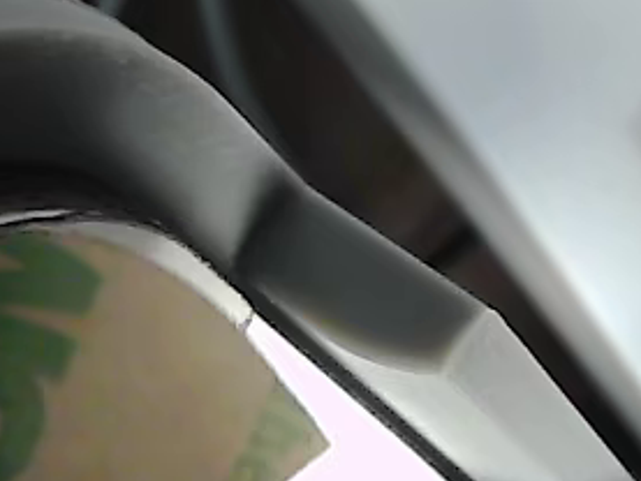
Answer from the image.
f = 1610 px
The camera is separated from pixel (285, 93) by 283 millimeters.
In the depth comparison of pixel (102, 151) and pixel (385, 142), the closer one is pixel (102, 151).
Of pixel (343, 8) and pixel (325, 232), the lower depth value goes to pixel (325, 232).
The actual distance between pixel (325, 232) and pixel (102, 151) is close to 22 millimeters.
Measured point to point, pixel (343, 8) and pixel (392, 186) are 46 millimeters apart.
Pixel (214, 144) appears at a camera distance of 124 millimeters.
